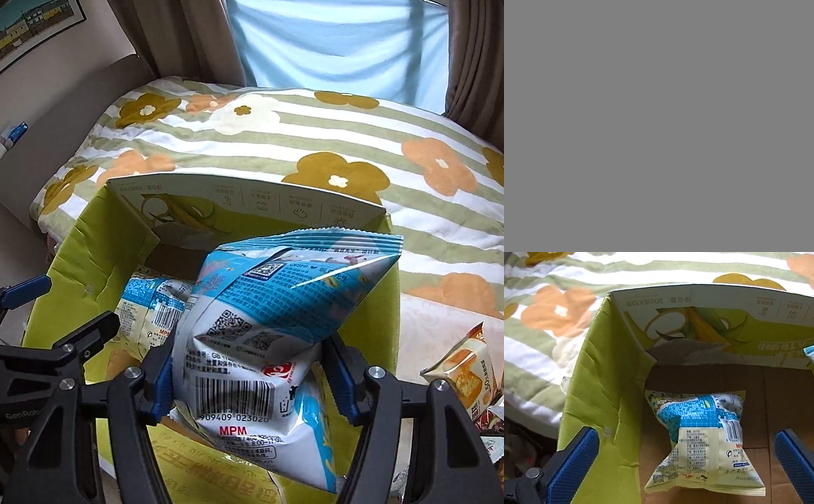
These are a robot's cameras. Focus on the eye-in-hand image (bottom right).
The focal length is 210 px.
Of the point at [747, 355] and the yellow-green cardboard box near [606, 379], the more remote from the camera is the point at [747, 355].
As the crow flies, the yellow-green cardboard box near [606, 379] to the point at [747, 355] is 0.157 meters.
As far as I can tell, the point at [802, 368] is 0.224 meters from the camera.
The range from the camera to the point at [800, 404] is 0.207 meters.
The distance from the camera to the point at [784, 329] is 0.184 meters.
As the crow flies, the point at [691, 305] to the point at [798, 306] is 0.104 meters.
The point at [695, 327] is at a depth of 0.205 meters.
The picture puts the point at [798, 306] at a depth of 0.157 meters.
